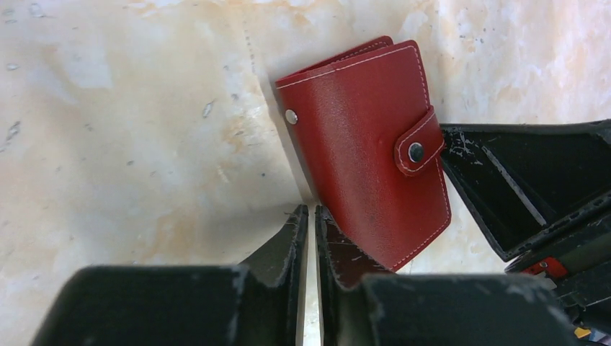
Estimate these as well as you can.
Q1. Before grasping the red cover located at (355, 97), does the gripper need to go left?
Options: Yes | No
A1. No

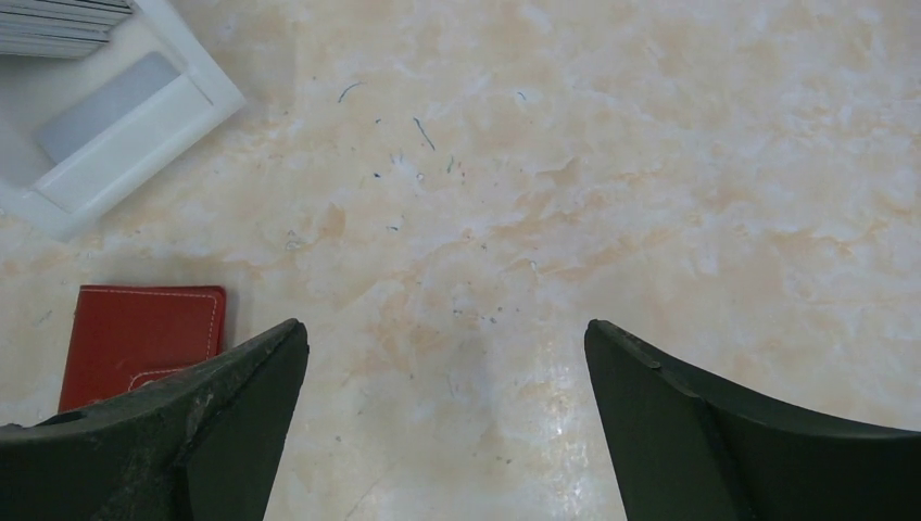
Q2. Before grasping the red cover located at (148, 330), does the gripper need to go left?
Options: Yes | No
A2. Yes

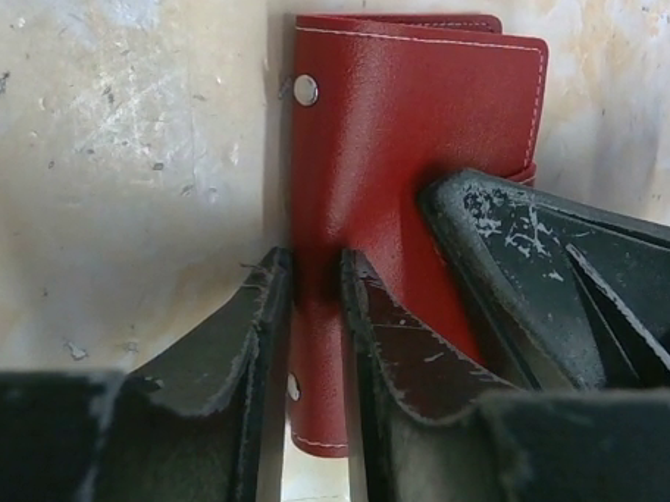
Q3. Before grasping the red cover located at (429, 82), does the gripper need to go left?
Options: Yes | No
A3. No

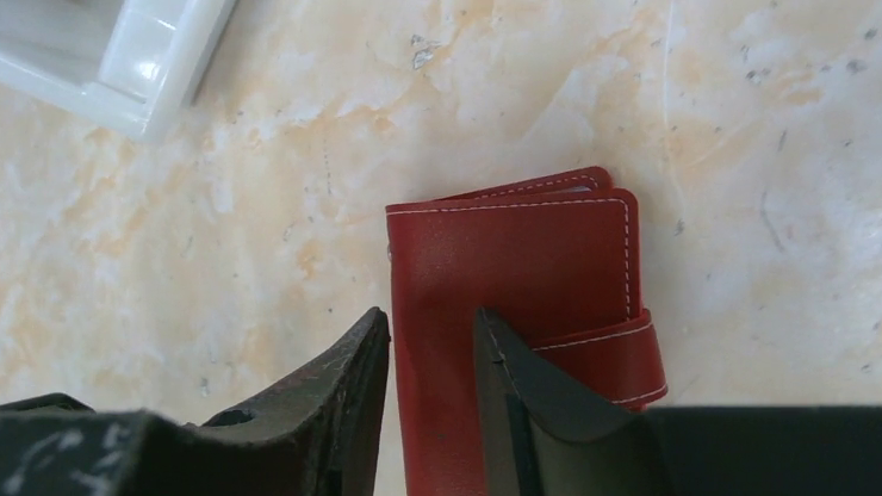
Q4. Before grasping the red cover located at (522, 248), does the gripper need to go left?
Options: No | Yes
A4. No

